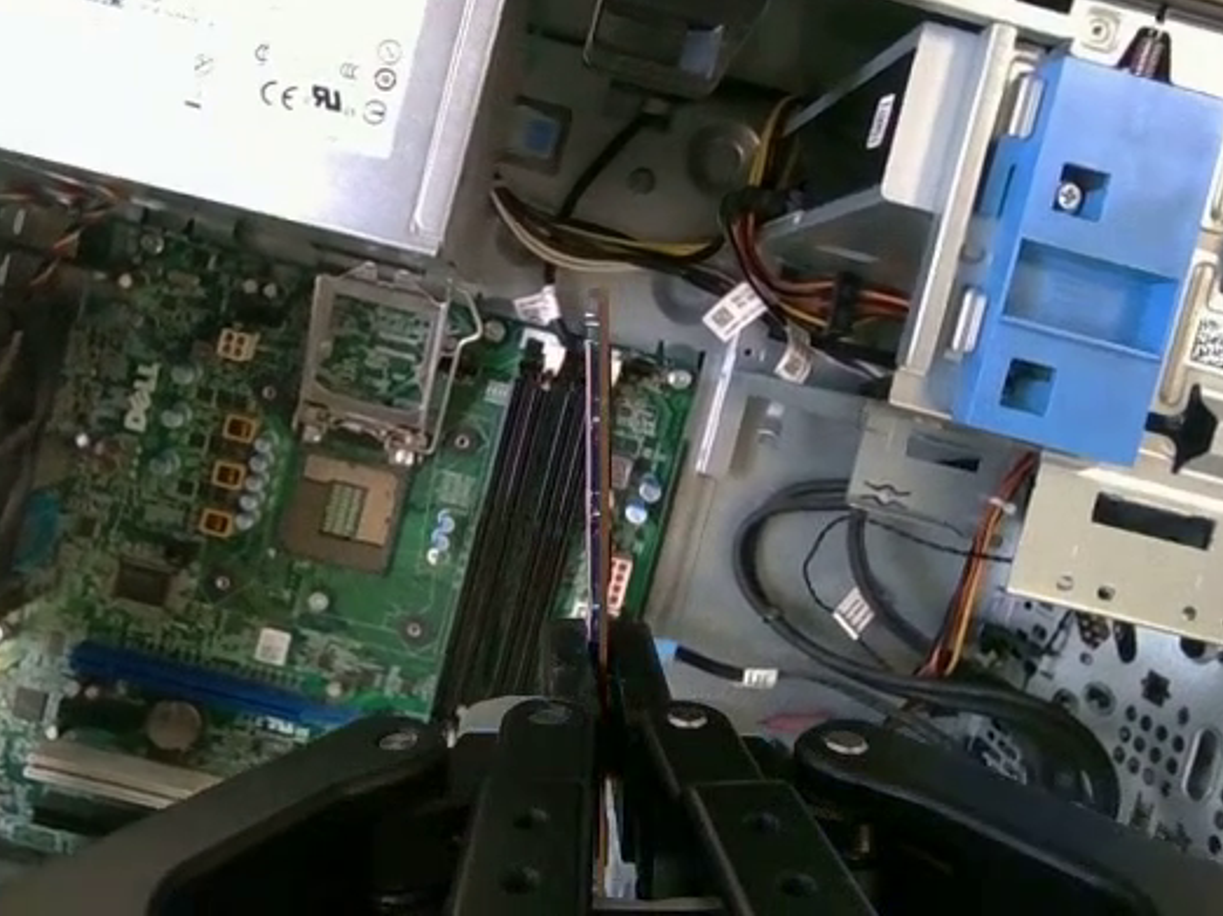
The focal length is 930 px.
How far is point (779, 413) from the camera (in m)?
0.35
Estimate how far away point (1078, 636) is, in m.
0.33
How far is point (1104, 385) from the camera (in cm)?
19.8
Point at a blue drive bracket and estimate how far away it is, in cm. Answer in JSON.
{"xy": [1090, 200], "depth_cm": 20.0}
